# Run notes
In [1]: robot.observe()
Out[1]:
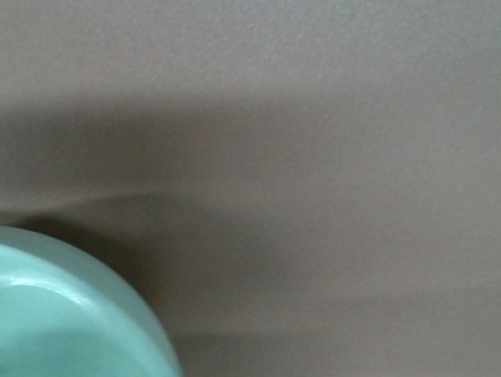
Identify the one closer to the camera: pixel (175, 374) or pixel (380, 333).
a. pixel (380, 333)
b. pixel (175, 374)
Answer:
b
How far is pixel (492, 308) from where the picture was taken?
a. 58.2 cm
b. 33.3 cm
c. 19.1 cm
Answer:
c
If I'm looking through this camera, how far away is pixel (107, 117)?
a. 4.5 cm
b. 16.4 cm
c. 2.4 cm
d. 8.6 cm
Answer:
b
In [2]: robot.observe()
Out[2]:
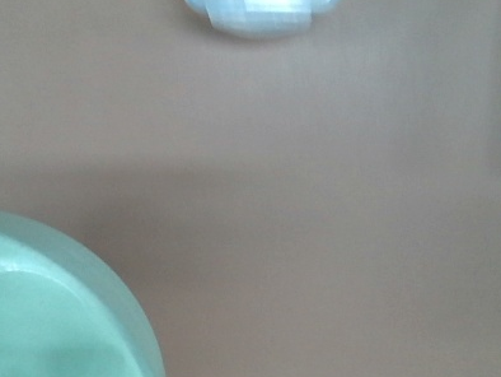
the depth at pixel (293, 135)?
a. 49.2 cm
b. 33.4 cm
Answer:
a
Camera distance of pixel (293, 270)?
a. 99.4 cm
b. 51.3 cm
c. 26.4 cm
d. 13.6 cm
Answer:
b
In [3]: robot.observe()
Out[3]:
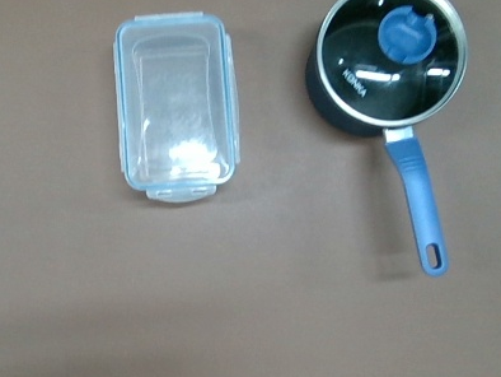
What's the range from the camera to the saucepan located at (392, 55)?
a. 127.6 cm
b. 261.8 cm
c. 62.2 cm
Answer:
c
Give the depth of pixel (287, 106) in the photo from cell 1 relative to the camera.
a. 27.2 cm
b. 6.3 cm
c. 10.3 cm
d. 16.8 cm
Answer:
d
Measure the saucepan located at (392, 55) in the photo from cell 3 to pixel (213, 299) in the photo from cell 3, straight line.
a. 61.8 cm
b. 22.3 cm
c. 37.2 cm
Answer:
c
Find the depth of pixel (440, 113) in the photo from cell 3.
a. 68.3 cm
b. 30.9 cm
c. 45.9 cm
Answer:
a
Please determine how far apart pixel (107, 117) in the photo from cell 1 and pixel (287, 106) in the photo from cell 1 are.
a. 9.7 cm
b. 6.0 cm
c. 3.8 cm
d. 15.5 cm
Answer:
b
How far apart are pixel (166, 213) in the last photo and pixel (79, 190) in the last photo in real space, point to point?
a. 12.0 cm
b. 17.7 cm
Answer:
a
